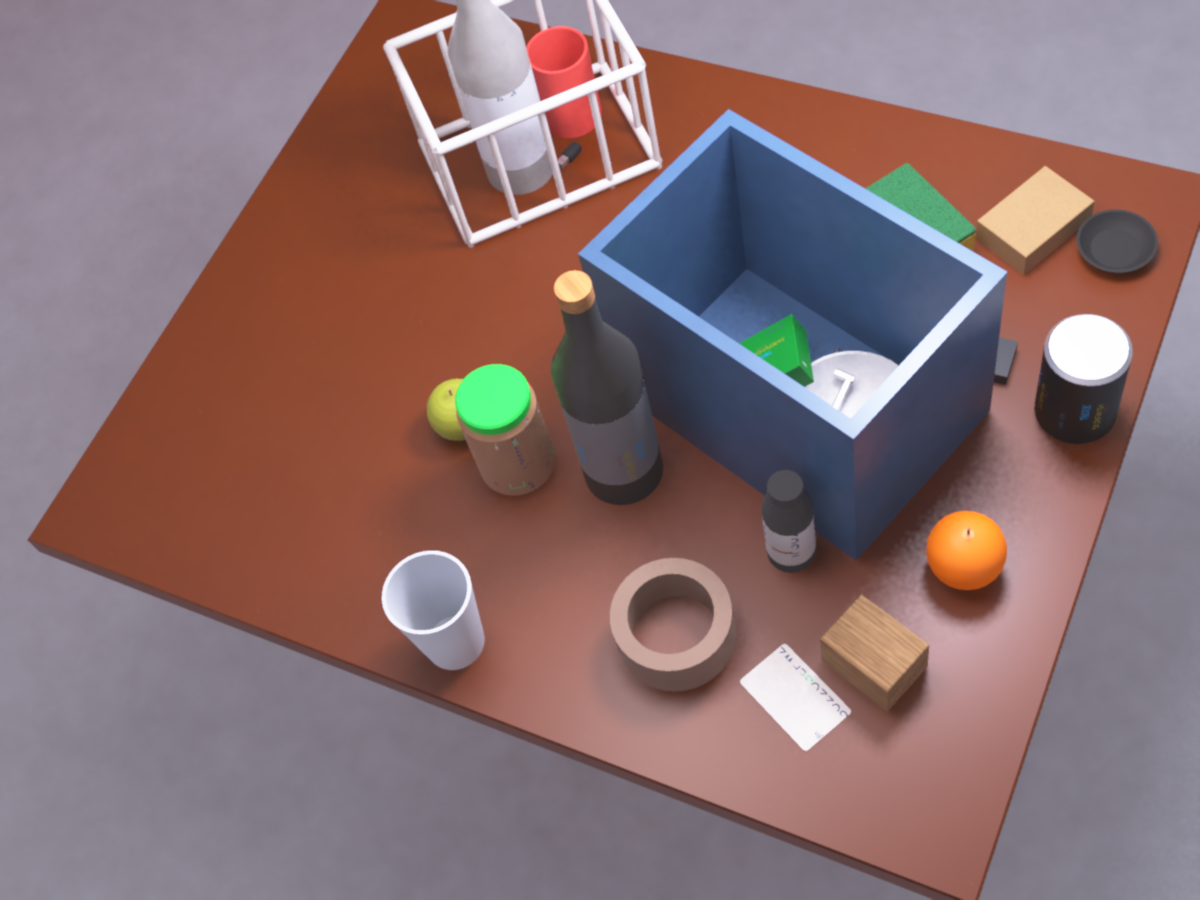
- Straight-line distance, the surface at (49,367) to the bottle at pixel (604,399)? Answer in feet.
- roughly 5.1 feet
- Straight-line distance, the bowl at pixel (1117,241) to the surface at (462,478)? Answer in feet.
- roughly 2.2 feet
- Straight-line distance, the surface at (722,799) to the cup at pixel (431,604)? Answer in feet.
- roughly 1.0 feet
- Straight-line distance, the surface at (214,846) to the surface at (482,98)? Answer in feet.
- roughly 3.7 feet
- Straight-line distance, the surface at (838,316) to the surface at (213,229)? Answer in feet.
- roughly 4.8 feet
- What's the depth to the bottle at pixel (604,399)? Answer in feet.
- That's 4.4 feet.
